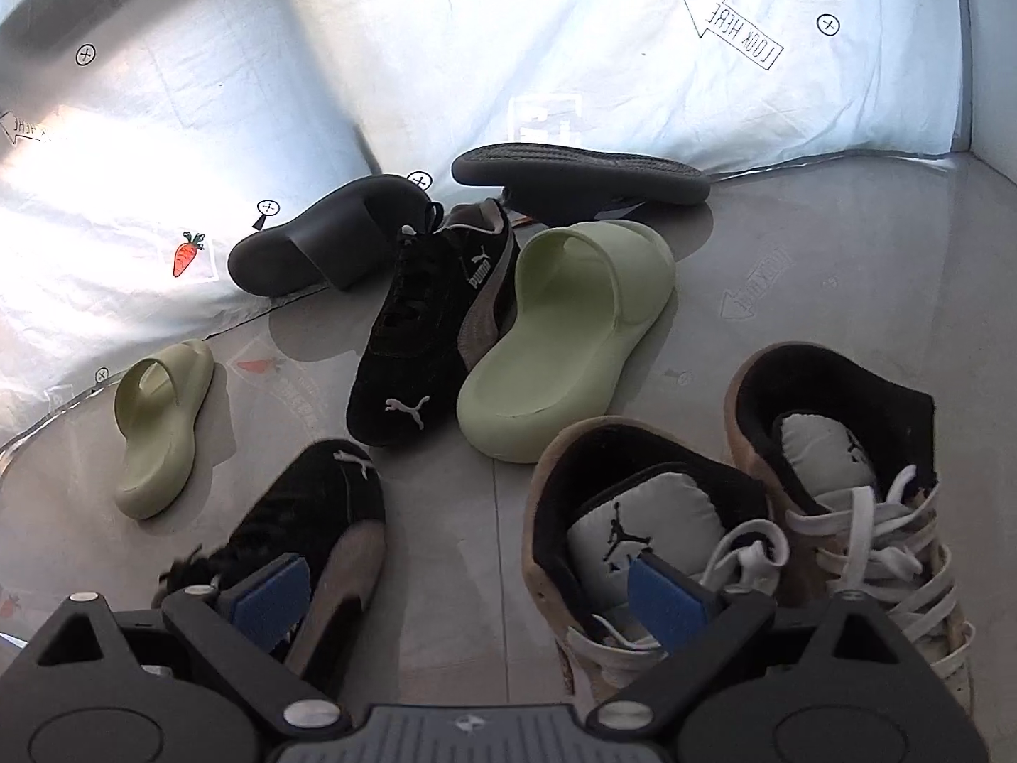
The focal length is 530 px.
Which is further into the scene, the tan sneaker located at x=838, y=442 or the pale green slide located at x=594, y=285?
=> The pale green slide
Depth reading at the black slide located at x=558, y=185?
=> 46.4 centimetres
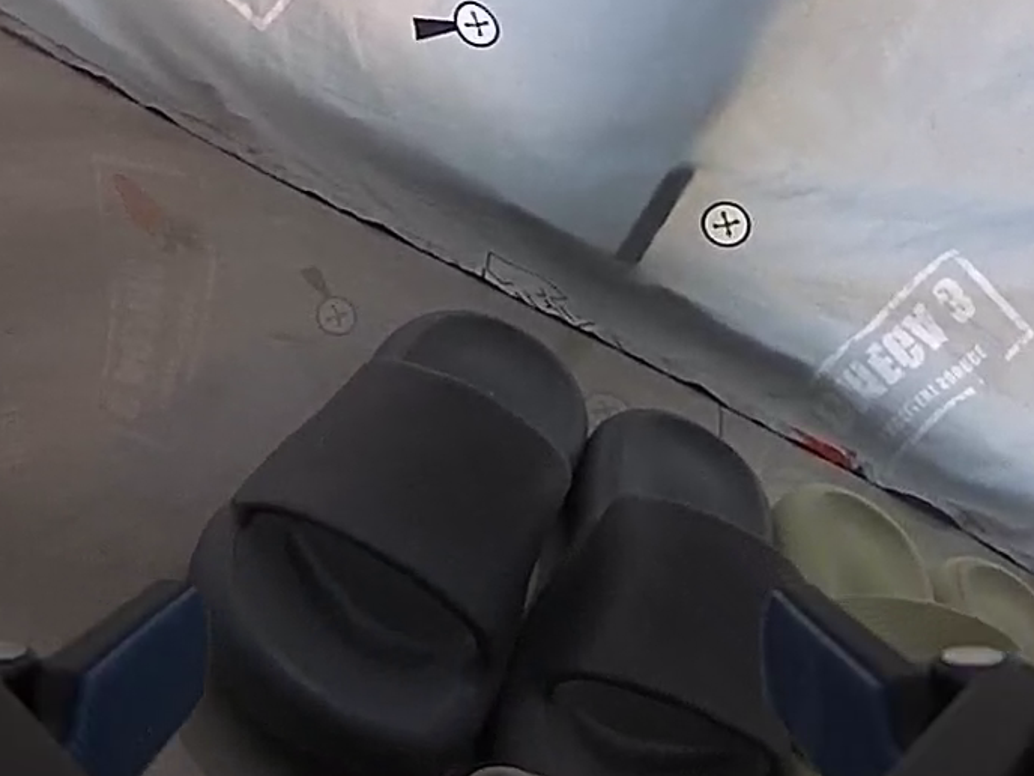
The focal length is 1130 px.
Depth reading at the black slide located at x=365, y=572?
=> 36.1 centimetres
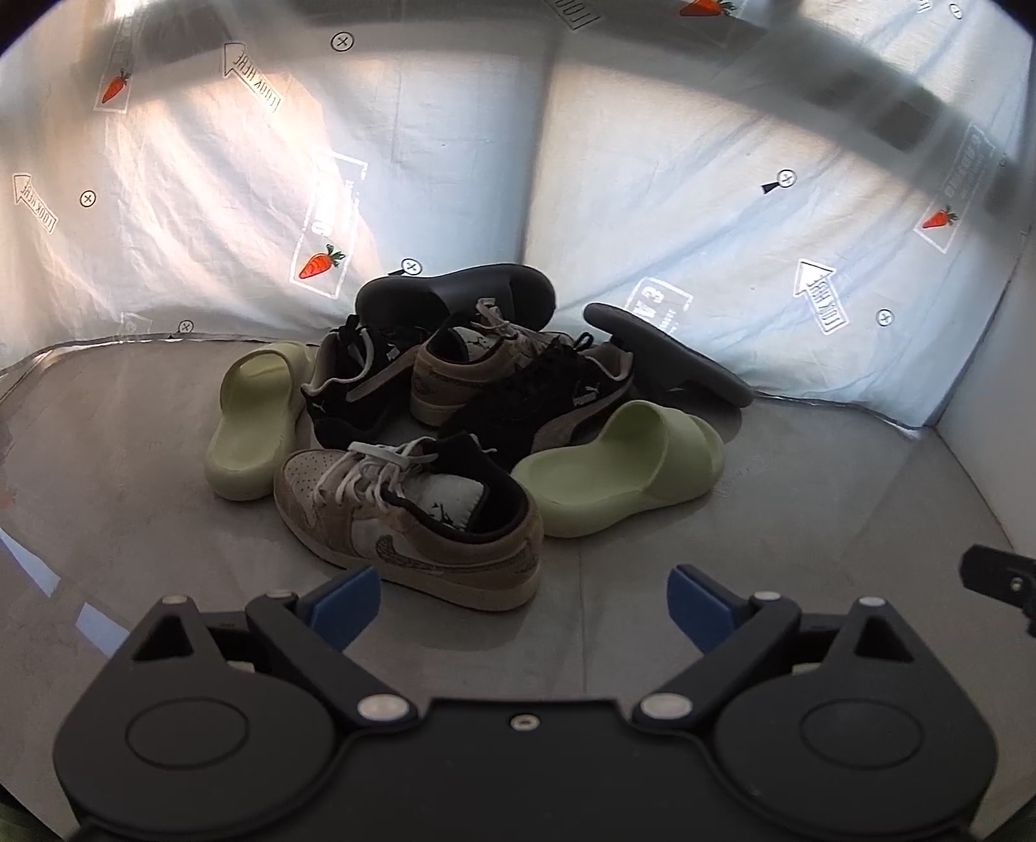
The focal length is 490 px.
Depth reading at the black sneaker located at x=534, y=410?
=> 46.4 centimetres
